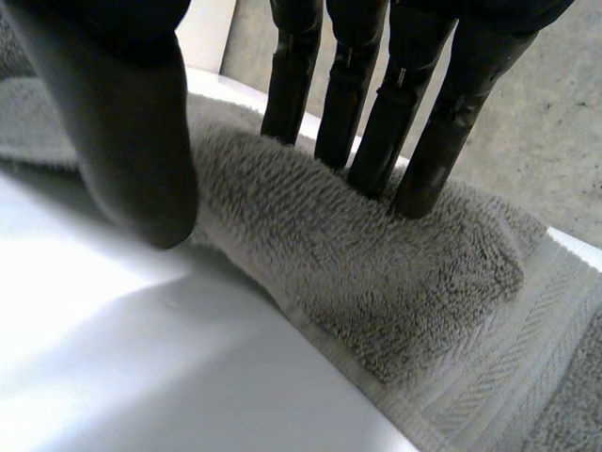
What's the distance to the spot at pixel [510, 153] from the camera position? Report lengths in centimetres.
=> around 57 cm
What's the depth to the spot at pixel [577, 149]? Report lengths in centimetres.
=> around 52 cm
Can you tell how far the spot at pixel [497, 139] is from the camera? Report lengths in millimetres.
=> around 577 mm
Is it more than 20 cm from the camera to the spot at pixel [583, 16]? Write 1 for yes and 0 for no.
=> 1
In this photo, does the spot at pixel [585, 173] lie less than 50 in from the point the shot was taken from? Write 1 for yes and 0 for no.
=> 1
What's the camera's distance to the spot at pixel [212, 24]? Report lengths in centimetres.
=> around 81 cm
